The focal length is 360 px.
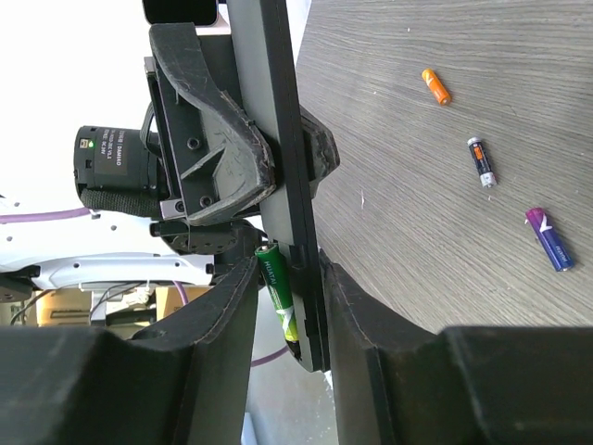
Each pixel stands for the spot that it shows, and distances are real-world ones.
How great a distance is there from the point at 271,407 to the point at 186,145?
57.6 centimetres

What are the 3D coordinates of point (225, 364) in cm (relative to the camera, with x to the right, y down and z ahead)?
(-1.5, 3.0, 7.5)

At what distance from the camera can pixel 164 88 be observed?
178 millimetres

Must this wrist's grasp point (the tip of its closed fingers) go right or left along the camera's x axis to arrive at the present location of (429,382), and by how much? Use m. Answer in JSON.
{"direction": "right", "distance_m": 0.017}

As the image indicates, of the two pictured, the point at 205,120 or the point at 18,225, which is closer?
the point at 205,120

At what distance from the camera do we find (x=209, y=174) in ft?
0.576

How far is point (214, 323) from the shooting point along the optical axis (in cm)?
8.0

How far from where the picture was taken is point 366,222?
0.420 m

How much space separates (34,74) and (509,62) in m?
0.652

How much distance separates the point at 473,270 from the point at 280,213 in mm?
218

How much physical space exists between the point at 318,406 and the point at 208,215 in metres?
0.414

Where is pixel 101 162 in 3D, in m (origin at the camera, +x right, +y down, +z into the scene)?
(-0.132, -0.040, 0.243)

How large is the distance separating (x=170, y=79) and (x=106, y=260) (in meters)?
0.315

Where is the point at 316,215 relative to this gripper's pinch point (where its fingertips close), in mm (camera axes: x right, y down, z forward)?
(30, -28, 380)

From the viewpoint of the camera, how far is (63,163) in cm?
63.5

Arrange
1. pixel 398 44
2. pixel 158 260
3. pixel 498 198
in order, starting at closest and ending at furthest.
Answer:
pixel 498 198, pixel 398 44, pixel 158 260

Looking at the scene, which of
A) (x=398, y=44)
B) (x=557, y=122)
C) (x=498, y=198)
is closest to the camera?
(x=557, y=122)

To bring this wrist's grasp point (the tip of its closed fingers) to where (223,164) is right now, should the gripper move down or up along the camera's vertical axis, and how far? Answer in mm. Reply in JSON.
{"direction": "up", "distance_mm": 42}

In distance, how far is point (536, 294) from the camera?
0.792 feet

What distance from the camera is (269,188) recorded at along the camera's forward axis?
11.7 cm

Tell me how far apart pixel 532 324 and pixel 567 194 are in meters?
0.089

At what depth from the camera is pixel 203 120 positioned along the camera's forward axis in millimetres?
178

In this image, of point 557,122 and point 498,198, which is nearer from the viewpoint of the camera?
point 557,122

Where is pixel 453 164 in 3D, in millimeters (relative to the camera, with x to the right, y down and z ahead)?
(134, -50, 311)

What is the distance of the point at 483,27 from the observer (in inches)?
11.52

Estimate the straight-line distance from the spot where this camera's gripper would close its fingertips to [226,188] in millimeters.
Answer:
44
